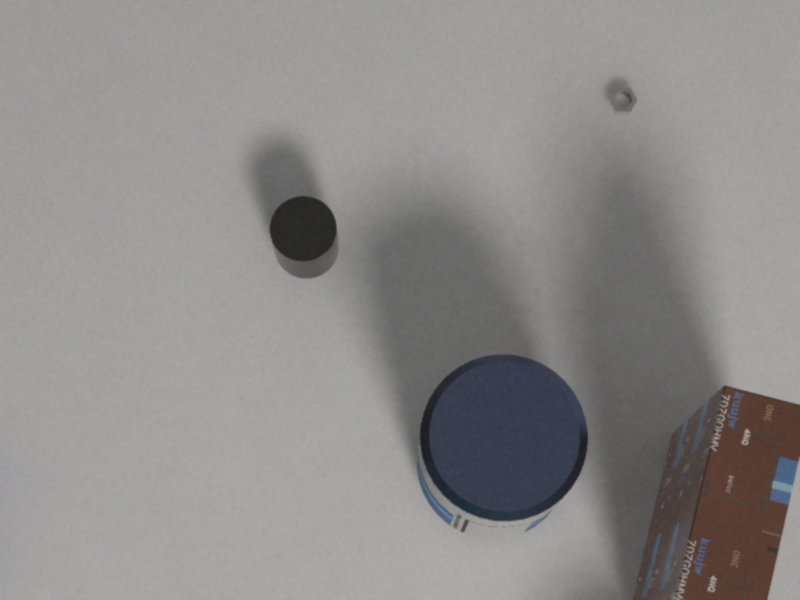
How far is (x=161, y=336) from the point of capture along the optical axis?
3.316 feet

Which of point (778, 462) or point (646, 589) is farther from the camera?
point (646, 589)

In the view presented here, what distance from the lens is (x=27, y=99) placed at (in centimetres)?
103.3

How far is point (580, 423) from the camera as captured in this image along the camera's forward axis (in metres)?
0.894

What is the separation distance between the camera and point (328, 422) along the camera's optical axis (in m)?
1.003

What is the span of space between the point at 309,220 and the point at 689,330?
19.8 cm

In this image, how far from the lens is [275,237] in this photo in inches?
38.51

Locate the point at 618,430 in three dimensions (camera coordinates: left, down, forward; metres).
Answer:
(-0.108, 0.064, 1.003)

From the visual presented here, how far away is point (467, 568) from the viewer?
3.247ft

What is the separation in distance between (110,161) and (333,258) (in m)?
0.125

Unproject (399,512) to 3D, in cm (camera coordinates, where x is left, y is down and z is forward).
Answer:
(0.0, 10.4, 99.5)

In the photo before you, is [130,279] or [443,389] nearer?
[443,389]

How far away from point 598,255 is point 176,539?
0.826 ft

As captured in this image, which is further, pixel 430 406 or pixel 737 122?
pixel 737 122

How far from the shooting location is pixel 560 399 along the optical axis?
2.934 feet

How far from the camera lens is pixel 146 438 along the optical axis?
1001 millimetres

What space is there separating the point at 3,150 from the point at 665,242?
0.337 metres
